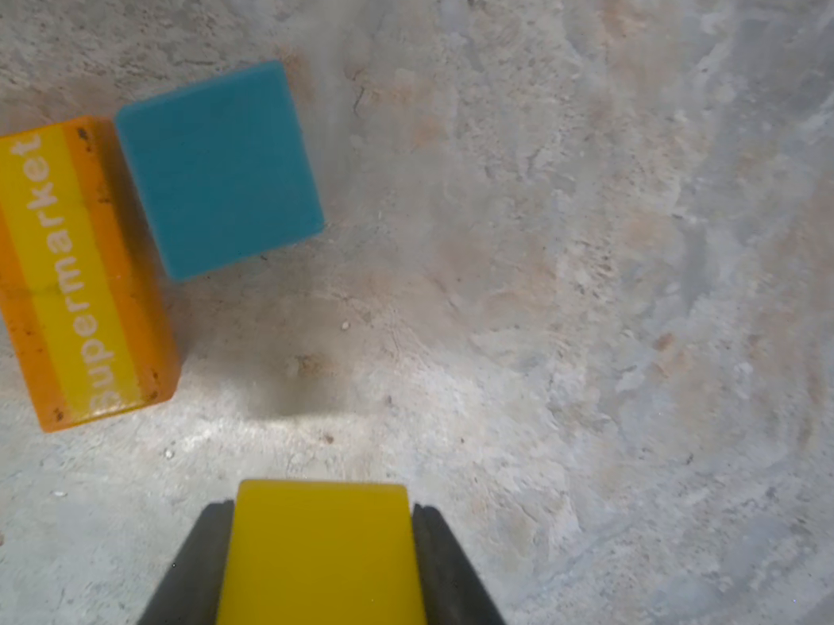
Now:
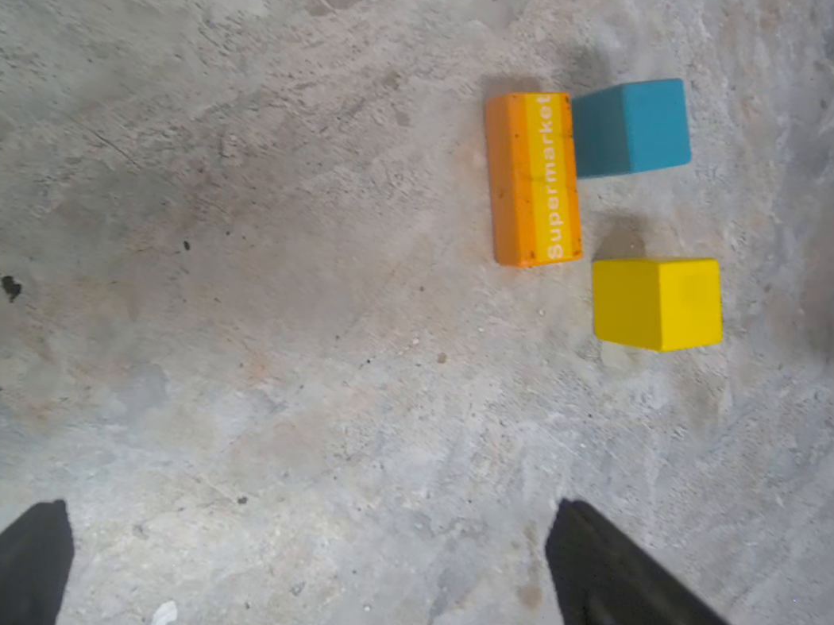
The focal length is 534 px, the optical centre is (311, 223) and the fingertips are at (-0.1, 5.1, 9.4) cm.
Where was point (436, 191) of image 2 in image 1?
out of view
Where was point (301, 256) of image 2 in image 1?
out of view
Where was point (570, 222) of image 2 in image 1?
[130, 350]
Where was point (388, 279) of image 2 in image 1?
out of view
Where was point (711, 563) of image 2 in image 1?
out of view
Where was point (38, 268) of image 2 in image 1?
out of view
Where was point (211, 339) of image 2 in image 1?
out of view
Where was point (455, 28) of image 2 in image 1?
out of view
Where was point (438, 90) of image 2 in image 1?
out of view
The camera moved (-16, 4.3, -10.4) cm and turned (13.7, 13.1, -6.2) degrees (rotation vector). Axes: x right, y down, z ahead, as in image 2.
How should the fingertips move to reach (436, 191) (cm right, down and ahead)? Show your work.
In image 1: out of view, so can't triangulate
Depth by eye ≈ 19.5 cm
Right of the camera = (x − centre x) × depth / focal length = (436 − 311) × 19.5 / 534 = 4.6 cm
Down from the camera = (y − centre y) × depth / focal length = (191 − 223) × 19.5 / 534 = -1.2 cm
Offset = (right, down, depth) − fingertips = (4.6, -1.2, 19.5) − (-0.1, 5.1, 9.4) = (4.7, -6.3, 10.1) cm
Would closing now pinch that exact spot? no
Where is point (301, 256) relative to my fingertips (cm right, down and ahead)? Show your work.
In image 1: out of view, so can't triangulate
Depth by eye ≈ 17.8 cm
Right of the camera = (x − centre x) × depth / focal length = (301 − 311) × 17.8 / 534 = -0.3 cm
Down from the camera = (y − centre y) × depth / focal length = (256 − 223) × 17.8 / 534 = 1.1 cm
Offset = (right, down, depth) − fingertips = (-0.3, 1.1, 17.8) − (-0.1, 5.1, 9.4) = (-0.2, -4.0, 8.4) cm
Would closing now pinch that exact spot? no
